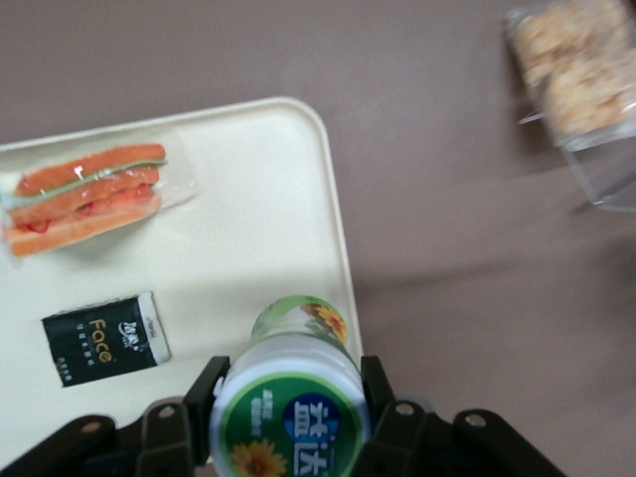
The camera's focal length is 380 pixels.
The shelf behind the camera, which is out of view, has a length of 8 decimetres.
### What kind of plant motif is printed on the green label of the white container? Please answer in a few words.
A yellow flower

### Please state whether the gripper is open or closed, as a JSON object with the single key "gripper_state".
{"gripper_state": "open"}

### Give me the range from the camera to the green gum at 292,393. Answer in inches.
4.9

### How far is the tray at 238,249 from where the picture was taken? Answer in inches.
11.7

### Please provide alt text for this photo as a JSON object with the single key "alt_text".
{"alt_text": "A white container with a green label between black gripper jaws, beside a cream tray holding a wrapped sandwich and a small black packet."}

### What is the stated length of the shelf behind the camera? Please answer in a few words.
8 decimetres

